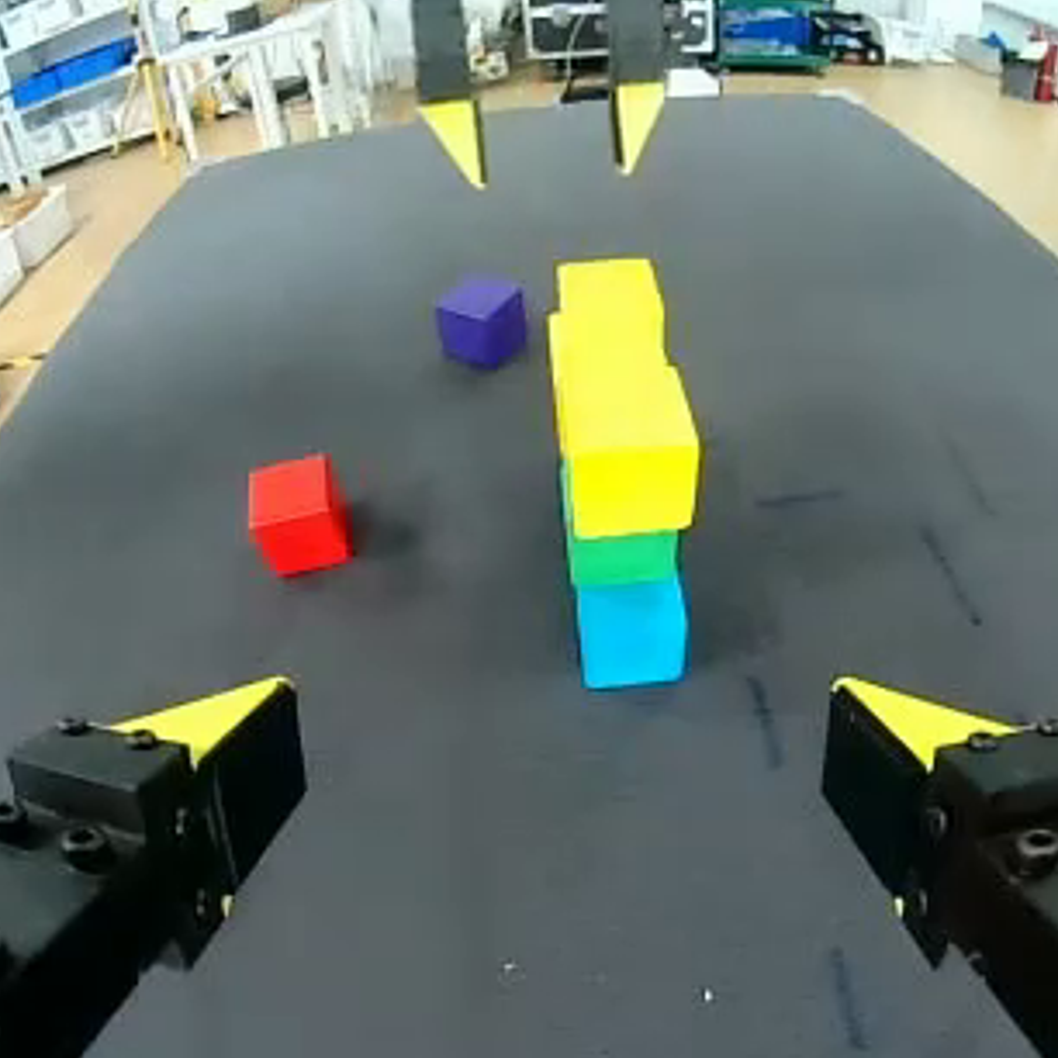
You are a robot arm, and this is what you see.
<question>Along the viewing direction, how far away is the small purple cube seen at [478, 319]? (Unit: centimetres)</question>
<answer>About 32.4cm from the camera.</answer>
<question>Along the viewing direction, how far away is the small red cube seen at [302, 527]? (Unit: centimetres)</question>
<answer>About 24.0cm from the camera.</answer>
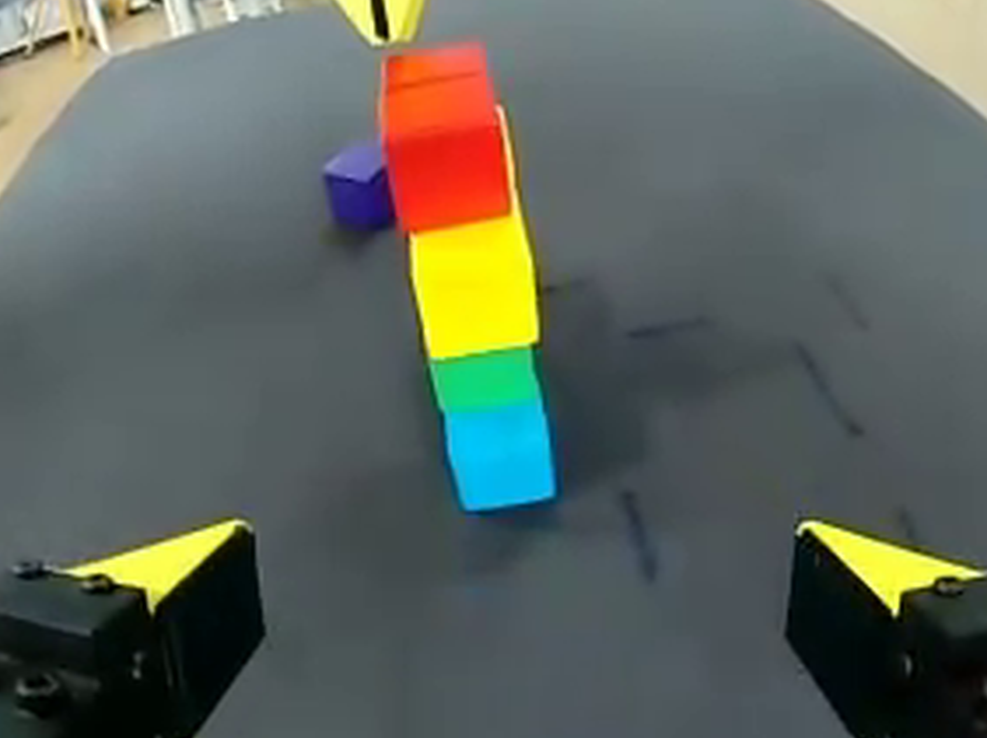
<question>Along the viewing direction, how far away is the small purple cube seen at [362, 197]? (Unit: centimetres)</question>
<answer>About 34.7cm from the camera.</answer>
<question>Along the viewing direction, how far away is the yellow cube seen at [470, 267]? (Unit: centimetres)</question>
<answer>About 18.4cm from the camera.</answer>
